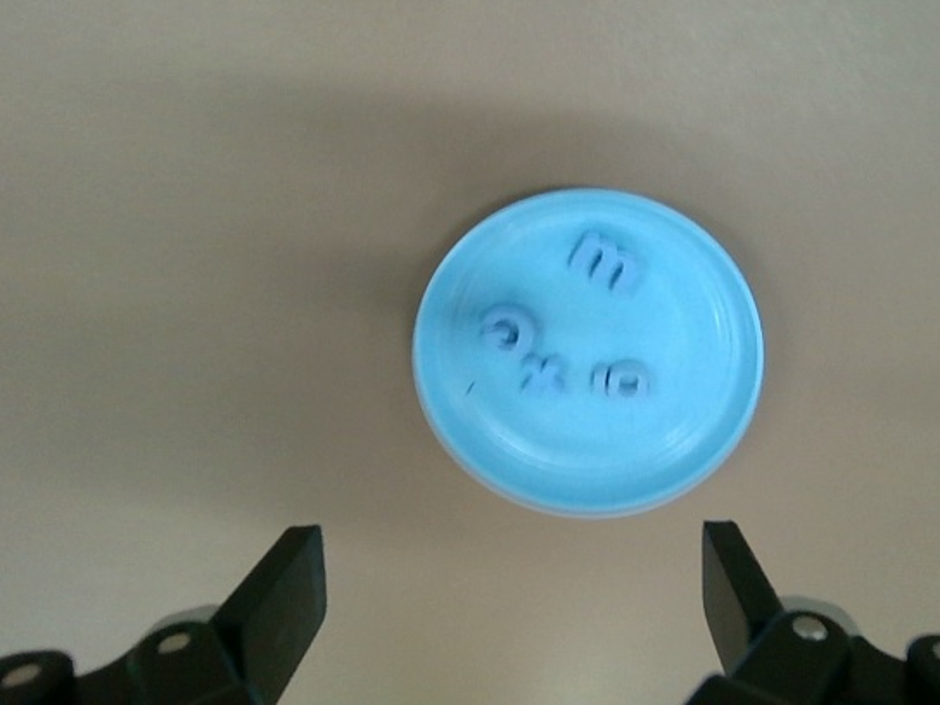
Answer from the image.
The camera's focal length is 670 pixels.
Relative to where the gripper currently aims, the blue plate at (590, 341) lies 32 mm right and 4 mm up.
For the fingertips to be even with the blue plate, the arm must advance 233 mm.
